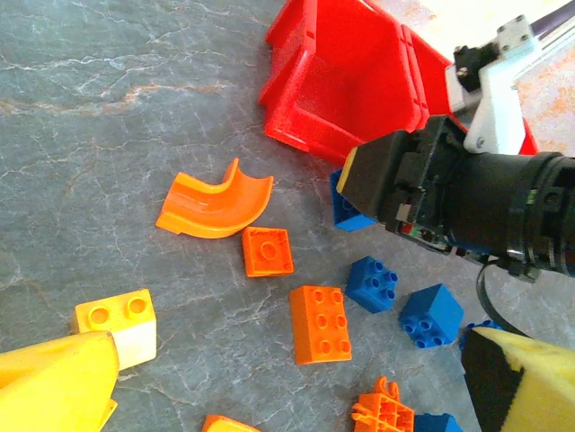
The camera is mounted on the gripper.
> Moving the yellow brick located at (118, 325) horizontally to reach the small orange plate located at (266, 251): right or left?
right
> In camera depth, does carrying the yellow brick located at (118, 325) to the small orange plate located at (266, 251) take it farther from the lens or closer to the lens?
farther
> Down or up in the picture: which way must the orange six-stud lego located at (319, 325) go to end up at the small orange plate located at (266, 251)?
up
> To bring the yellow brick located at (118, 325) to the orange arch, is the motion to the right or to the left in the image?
right
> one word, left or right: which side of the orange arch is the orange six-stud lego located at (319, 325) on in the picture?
right
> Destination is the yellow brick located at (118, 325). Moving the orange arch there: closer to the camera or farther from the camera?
closer
